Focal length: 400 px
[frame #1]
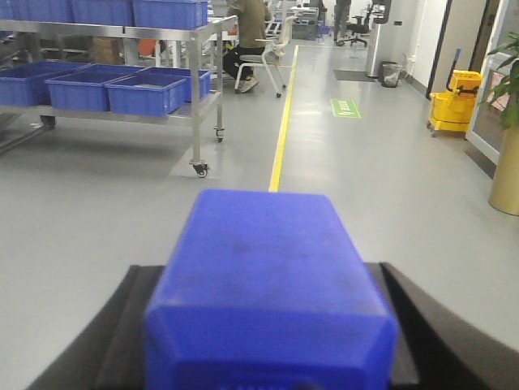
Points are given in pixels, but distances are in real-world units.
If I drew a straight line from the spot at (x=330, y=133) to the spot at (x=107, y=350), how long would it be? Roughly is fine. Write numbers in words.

Three hundred forty-six centimetres.

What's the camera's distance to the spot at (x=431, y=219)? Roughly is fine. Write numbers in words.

Two hundred seventeen centimetres.

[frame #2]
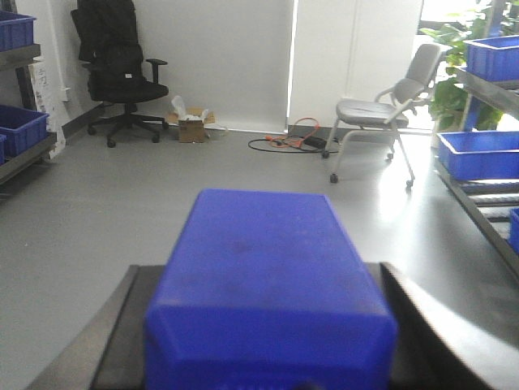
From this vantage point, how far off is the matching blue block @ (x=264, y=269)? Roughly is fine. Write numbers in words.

Eight centimetres.

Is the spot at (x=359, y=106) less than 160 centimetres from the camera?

No.

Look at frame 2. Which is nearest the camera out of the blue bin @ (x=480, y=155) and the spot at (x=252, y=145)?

The blue bin @ (x=480, y=155).

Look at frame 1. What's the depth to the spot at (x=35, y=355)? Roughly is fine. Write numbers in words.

One hundred thirty centimetres.

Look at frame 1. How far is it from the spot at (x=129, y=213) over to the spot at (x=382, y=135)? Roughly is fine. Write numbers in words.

Two hundred twenty-three centimetres.

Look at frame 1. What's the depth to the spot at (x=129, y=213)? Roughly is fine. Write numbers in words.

Two hundred six centimetres.

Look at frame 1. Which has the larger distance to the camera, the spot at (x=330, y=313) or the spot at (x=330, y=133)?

The spot at (x=330, y=133).

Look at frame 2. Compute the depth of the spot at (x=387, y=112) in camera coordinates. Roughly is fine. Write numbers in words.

Two hundred fifty-two centimetres.

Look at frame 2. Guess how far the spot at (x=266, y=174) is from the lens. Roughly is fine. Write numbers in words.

Two hundred sixty-five centimetres.

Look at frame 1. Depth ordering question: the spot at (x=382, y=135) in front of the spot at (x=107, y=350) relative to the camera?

No.

